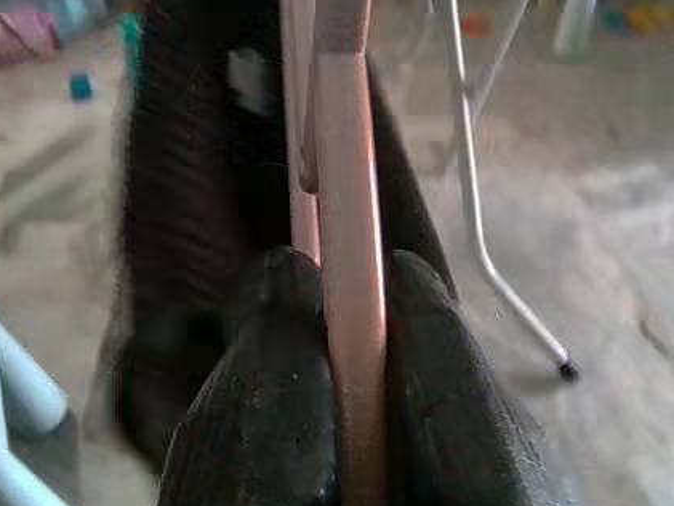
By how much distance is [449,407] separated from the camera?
62 millimetres

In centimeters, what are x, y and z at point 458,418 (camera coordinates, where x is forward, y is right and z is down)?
(6.1, 1.1, 1.5)

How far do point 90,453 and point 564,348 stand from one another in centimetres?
74.7

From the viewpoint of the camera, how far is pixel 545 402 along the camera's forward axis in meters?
0.98

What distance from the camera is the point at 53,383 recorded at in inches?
39.85

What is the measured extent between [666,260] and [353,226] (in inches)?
50.02

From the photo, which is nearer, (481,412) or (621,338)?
(481,412)

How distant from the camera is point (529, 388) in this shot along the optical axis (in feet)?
3.29

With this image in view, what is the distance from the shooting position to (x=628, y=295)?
45.02 inches

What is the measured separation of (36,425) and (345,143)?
1.03 m

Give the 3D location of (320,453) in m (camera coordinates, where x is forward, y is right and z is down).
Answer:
(0.058, -0.002, 0.018)

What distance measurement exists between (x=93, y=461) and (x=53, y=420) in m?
0.10

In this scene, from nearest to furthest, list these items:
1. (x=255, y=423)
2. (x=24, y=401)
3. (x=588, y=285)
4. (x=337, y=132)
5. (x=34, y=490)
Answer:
(x=255, y=423) → (x=337, y=132) → (x=34, y=490) → (x=24, y=401) → (x=588, y=285)

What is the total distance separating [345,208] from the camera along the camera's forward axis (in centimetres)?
7.9

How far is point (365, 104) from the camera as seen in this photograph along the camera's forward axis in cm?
8.5

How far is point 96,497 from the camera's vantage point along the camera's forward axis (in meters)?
0.91

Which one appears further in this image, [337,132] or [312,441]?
[337,132]
